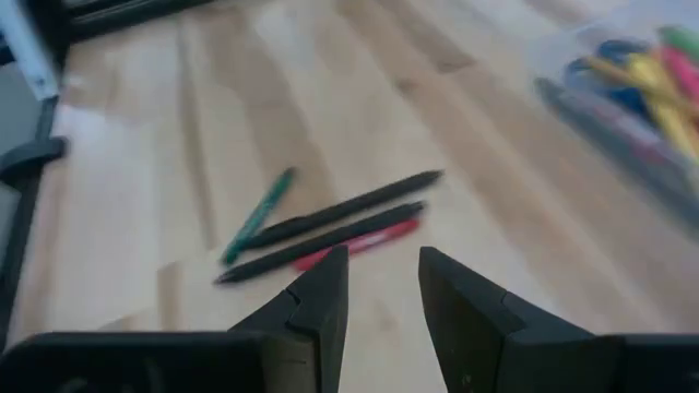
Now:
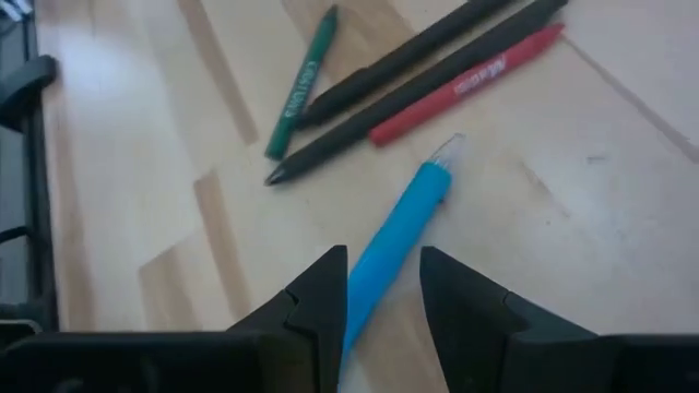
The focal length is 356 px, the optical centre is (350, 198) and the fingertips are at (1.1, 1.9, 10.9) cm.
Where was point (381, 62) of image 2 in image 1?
[312, 216]
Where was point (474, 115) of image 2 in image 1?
[359, 265]
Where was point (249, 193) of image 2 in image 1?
[199, 287]
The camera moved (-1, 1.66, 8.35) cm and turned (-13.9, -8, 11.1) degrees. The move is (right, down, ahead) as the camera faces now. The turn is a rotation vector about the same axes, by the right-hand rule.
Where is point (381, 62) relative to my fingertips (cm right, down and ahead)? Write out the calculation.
Match in image 1: (312, 216)
Lens distortion: small
Corrected for the turn = (312, 216) rotated by (13.9, 8, -11.1) degrees = (357, 132)
Disparity in y = 132 - 62 = 70 px
Pixels from centre = 132 - 198 = -66 px
Depth = (focal length · move down - pixels from centre · move ahead) / disparity = (356 · 1.66 - (-66) · 8.35) / 70 = (590.96 - (-551.1)) / 70 = 1142.06 / 70 = 16.3 cm
Right of the camera = (x - centre x) · depth / focal length = (381 - 350) · 16.3 / 356 = 1.4 cm
Down from the camera = (y - centre y) · depth / focal length = (62 - 198) · 16.3 / 356 = -6.2 cm
Offset = (right, down, depth) - fingertips = (1.4, -6.2, 16.3) - (1.1, 1.9, 10.9) = (0.3, -8.1, 5.4) cm
Is that point where the fingertips would close? no
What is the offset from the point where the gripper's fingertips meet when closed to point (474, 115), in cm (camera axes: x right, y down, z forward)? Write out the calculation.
Match in image 1: (359, 265)
Lens distortion: small
Corrected for the turn = (359, 265) rotated by (13.9, 8, -11.1) degrees = (413, 171)
Disparity in x = 413 - 474 = -61 px
Pixels from centre = 413 - 350 = 63 px
Depth = (focal length · move right - pixels from centre · move ahead) / disparity = (356 · (-1) - 63 · 8.35) / (-61) = (-356 - 526.05) / (-61) = -882.05 / (-61) = 14.5 cm
Right of the camera = (x - centre x) · depth / focal length = (474 - 350) · 14.5 / 356 = 5.1 cm
Down from the camera = (y - centre y) · depth / focal length = (115 - 198) · 14.5 / 356 = -3.4 cm
Offset = (right, down, depth) - fingertips = (5.1, -3.4, 14.5) - (1.1, 1.9, 10.9) = (4.0, -5.3, 3.6) cm
Is that point where the fingertips would close? no
